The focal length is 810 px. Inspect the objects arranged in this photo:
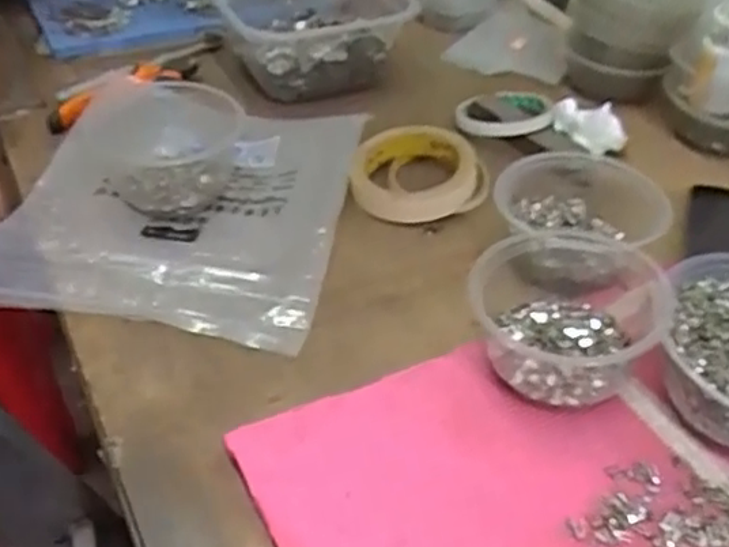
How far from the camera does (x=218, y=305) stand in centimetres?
54.4

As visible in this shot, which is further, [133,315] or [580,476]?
[133,315]

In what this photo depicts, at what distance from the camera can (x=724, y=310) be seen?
45.9cm

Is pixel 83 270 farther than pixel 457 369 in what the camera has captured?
Yes

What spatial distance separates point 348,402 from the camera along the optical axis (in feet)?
1.55

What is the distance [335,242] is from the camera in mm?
584

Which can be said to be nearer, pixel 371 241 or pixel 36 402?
pixel 371 241

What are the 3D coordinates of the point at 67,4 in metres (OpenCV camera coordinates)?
(-0.315, -0.285, 0.881)

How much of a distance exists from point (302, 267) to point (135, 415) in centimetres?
15.0

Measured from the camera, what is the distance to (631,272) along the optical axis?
1.780ft

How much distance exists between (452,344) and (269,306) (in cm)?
12.4

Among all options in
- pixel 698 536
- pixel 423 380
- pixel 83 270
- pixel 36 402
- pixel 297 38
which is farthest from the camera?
pixel 36 402

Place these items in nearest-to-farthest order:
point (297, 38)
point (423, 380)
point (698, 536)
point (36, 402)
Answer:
1. point (698, 536)
2. point (423, 380)
3. point (297, 38)
4. point (36, 402)

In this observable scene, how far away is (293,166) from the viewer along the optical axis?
643mm

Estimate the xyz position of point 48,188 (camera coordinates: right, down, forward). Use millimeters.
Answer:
(-241, -65, 633)

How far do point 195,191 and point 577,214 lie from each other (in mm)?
284

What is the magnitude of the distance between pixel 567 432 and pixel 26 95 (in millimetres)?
550

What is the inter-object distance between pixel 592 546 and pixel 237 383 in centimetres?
22.5

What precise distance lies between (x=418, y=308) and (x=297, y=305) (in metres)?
0.08

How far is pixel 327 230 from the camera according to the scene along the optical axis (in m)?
0.58

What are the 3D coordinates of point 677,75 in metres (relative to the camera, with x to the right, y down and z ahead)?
(0.275, -0.174, 0.702)

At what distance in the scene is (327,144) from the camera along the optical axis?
64.7cm

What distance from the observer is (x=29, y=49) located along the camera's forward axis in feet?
2.57
